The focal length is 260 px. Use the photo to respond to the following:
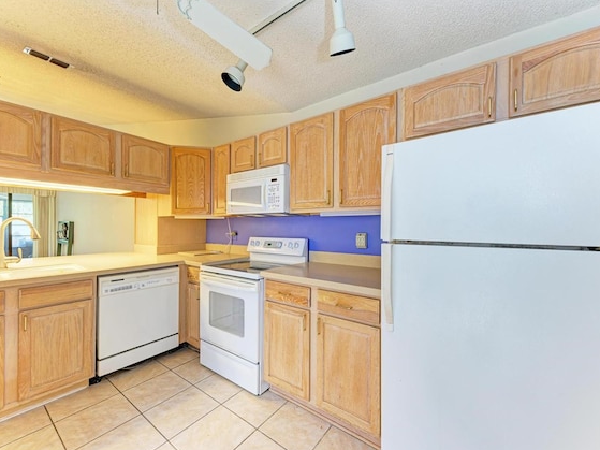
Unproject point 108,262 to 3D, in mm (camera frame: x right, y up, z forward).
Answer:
(-1731, -343, 2410)

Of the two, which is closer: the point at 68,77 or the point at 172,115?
the point at 68,77

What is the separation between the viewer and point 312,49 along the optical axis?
171 centimetres

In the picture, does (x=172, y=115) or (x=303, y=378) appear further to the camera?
(x=172, y=115)

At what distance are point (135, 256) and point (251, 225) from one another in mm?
1276

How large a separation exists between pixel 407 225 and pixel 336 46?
0.90 m

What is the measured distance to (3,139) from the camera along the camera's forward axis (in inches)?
72.2

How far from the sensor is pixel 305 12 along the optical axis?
1.41 meters

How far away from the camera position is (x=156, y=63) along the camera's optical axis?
1939 millimetres

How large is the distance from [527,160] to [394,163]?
0.47 m

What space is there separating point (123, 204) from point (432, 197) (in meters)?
3.71

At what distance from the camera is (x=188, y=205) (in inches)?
112

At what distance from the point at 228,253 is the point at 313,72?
2103mm

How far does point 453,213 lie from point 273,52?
5.07 ft

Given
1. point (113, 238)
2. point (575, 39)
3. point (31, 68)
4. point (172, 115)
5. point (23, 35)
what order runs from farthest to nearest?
point (113, 238)
point (172, 115)
point (31, 68)
point (23, 35)
point (575, 39)

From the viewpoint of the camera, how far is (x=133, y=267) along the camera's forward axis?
7.30 ft

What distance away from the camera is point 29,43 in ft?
5.74

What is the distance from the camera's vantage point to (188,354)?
2.53m

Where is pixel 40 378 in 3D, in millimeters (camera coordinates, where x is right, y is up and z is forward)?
(-1739, -1031, 1789)

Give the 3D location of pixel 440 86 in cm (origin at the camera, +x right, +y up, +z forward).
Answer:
(79, 78, 143)

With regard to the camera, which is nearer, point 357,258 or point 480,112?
point 480,112

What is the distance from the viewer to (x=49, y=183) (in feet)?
6.95

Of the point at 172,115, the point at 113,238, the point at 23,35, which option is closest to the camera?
the point at 23,35
